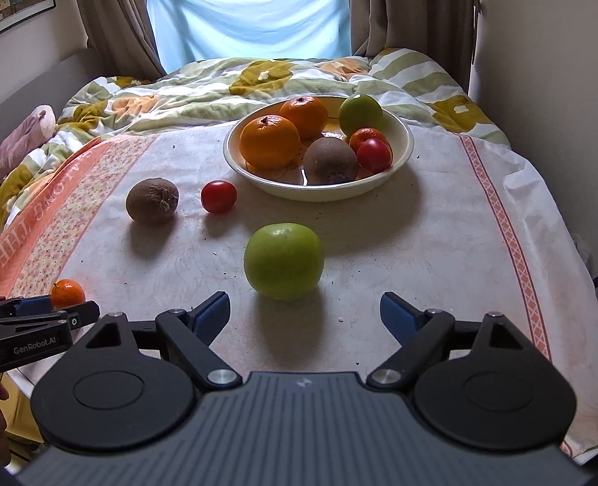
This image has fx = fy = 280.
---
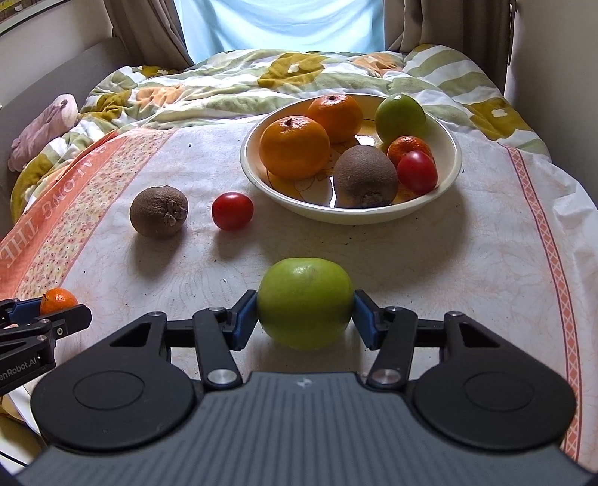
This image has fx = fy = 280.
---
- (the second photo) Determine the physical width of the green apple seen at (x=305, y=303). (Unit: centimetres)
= 4.4
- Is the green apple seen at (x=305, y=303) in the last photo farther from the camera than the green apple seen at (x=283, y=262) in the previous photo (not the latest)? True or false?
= False
